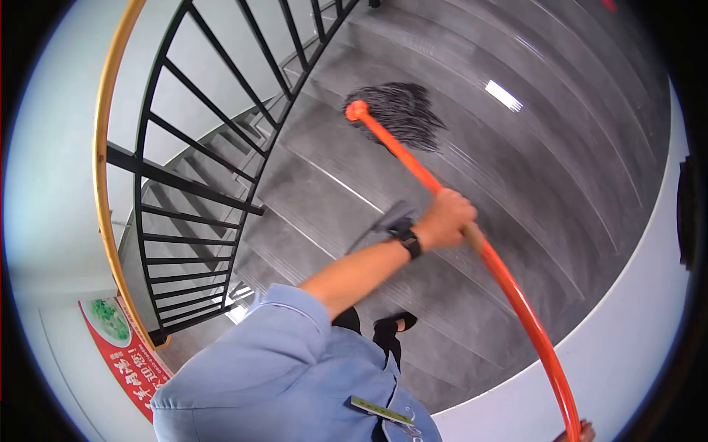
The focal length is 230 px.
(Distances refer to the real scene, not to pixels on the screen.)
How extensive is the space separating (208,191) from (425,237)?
71.6 centimetres

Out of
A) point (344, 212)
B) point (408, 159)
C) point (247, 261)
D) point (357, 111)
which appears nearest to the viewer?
point (408, 159)

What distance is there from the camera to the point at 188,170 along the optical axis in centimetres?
216.0

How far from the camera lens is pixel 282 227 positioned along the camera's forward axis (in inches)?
47.39

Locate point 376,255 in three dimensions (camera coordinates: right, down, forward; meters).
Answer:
(0.036, 0.059, 0.315)

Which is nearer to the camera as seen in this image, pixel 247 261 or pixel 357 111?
pixel 357 111

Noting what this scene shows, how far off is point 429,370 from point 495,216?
3.170 feet

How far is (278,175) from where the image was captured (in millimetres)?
1099

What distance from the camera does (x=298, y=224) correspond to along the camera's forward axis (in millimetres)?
1040

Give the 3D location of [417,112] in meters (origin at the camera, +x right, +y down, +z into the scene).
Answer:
(0.249, -0.376, 0.754)

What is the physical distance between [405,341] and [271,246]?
906 millimetres

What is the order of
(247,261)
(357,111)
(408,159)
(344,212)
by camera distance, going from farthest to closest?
(247,261)
(344,212)
(357,111)
(408,159)

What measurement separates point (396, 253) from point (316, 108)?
2.792 feet

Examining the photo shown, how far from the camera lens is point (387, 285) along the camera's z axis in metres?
0.982

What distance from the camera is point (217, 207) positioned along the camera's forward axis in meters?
1.861

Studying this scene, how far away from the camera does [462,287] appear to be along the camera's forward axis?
3.092 feet

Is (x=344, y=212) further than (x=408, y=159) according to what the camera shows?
Yes

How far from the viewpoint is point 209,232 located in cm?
197.5

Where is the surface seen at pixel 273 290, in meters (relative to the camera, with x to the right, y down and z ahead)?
(-0.095, 0.094, 0.258)

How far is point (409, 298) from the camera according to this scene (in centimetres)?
96.7

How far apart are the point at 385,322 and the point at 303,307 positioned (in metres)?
0.940

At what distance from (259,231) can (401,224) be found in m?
1.048
